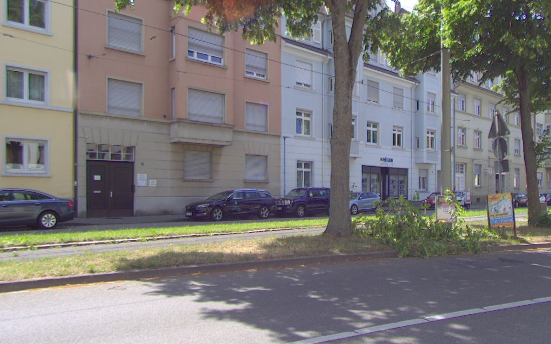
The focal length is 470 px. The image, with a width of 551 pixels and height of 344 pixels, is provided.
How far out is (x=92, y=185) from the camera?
22.7 metres

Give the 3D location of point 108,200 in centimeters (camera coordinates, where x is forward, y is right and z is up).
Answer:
(2328, -814, -136)

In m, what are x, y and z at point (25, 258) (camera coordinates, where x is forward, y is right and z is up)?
(10.05, -5.26, -1.75)

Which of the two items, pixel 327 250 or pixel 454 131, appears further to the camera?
pixel 454 131

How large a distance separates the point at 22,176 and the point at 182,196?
25.7 ft

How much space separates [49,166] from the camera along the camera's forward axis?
21361mm

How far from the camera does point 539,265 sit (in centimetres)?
897

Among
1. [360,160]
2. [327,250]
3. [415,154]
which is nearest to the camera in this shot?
[327,250]

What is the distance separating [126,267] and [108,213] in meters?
16.9

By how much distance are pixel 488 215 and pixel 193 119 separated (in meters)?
16.8

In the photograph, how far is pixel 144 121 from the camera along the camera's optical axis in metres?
24.4

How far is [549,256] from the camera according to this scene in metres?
10.1

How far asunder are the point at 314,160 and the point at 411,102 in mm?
13885

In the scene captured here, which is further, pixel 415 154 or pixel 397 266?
pixel 415 154

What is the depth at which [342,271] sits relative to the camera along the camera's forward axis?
26.4 ft

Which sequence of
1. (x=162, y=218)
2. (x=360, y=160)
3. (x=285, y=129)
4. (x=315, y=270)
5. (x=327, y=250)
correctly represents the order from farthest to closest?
(x=360, y=160), (x=285, y=129), (x=162, y=218), (x=327, y=250), (x=315, y=270)

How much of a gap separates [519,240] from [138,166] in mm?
18067

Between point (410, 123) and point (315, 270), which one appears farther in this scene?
point (410, 123)

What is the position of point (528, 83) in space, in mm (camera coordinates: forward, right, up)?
(19106, 10399, 3487)

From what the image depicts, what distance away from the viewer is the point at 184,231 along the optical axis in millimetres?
14636

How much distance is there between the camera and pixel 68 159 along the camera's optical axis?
71.8 feet

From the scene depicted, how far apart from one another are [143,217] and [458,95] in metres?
36.8

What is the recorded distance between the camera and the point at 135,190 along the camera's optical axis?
24001mm
